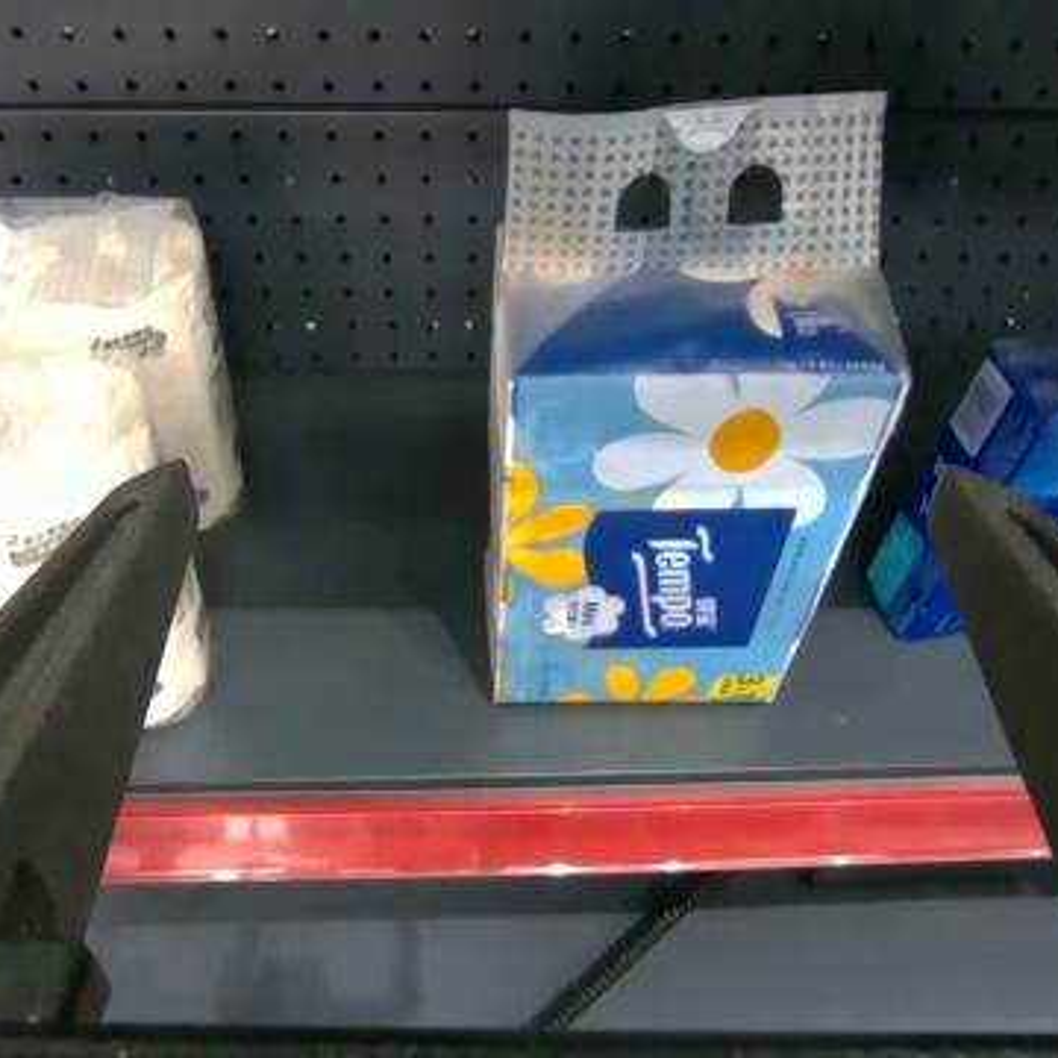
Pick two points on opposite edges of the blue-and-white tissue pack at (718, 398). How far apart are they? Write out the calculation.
True size ≈ 13.7 cm
Edges: (495, 398), (903, 398)
Apparent size = 903 - 495 = 408 px
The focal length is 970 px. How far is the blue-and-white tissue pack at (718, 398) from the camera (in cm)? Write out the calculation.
Distance from the camera = focal length × true size / apparent size = 970 × 13.7 / 408 = 32.6 cm
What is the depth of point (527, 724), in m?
0.453
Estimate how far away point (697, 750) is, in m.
0.445
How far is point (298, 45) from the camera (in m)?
0.482
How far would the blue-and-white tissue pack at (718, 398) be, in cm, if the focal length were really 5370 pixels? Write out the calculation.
Distance from the camera = focal length × true size / apparent size = 5370 × 13.7 / 408 = 180.3 cm
